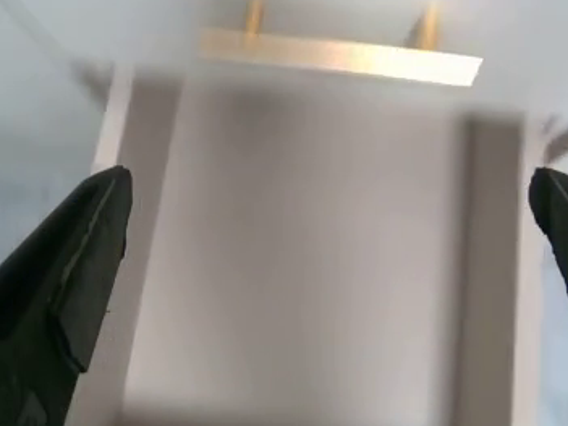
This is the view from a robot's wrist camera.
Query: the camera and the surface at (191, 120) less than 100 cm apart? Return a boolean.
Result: True
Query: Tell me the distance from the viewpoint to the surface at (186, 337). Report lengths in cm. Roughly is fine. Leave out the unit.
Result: 55
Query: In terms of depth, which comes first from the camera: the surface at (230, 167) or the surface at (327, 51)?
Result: surface at (327, 51)
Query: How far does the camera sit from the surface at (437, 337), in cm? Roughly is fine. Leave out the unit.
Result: 54
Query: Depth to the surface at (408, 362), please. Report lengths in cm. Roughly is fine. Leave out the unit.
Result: 53
